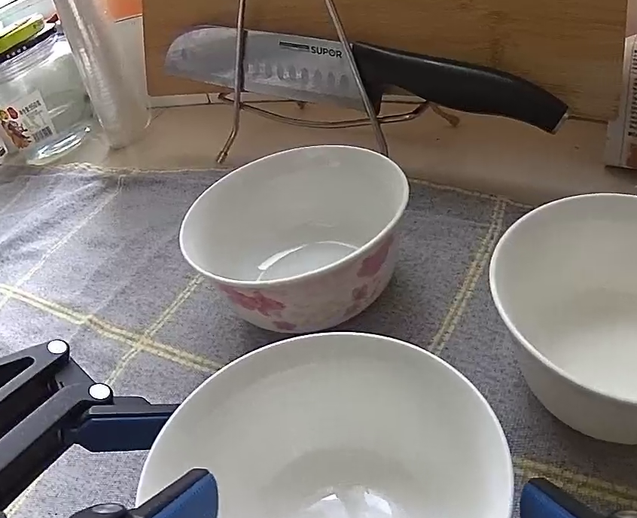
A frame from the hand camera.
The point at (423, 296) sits 27.0 centimetres from the camera.
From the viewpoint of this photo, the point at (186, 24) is 39.9 centimetres away.
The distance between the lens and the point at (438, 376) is 15.8 centimetres.
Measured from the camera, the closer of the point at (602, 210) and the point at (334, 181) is the point at (602, 210).
